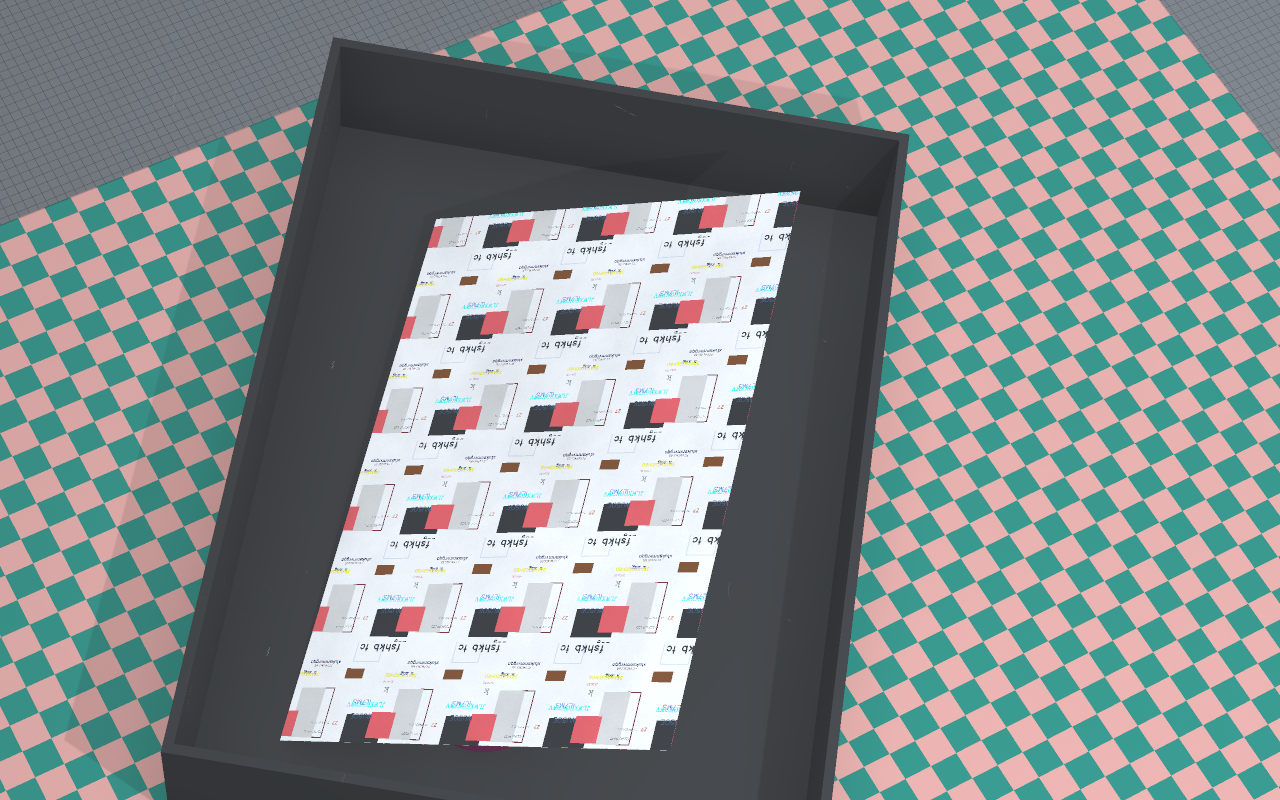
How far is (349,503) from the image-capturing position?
1457mm

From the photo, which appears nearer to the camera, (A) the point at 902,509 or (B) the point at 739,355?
(B) the point at 739,355

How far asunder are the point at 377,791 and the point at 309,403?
0.248 meters

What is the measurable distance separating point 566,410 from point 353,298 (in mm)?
157

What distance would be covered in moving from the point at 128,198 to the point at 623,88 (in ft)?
0.874

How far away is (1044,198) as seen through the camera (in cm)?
158.7

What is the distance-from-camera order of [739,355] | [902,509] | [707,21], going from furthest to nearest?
[707,21] → [902,509] → [739,355]

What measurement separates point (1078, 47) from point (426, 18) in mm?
942

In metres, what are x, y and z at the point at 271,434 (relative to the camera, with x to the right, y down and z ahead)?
(-0.185, 0.017, 1.471)

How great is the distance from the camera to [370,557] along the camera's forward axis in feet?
4.680

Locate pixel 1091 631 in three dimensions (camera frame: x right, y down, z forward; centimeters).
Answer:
(22.5, 11.5, 146.2)

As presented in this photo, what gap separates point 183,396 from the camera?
1481mm

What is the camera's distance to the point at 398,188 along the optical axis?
1.550 meters

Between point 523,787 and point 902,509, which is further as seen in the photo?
point 902,509

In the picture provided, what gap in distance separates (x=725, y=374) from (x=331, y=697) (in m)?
0.241

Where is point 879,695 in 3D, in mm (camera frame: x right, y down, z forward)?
(117, 144, 1434)

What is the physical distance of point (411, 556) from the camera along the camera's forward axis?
1415 millimetres

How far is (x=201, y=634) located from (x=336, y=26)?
1.194m

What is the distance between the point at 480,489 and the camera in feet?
4.653

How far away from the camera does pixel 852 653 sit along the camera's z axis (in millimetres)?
1444

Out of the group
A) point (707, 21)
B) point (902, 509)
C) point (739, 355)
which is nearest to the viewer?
point (739, 355)

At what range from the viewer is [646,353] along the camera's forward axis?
55.77 inches
